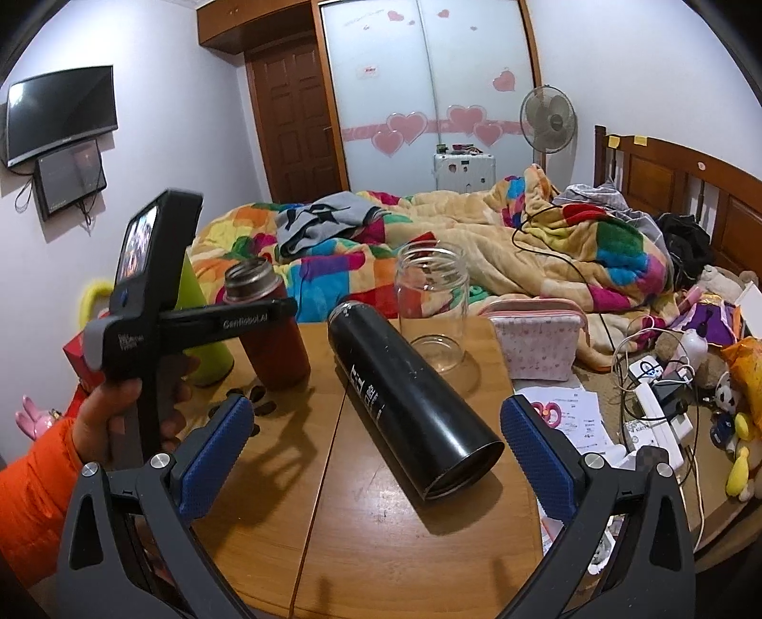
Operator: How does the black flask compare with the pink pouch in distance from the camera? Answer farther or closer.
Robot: Closer.
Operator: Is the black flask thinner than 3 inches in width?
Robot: Yes.
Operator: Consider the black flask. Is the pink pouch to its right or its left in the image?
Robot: Right.
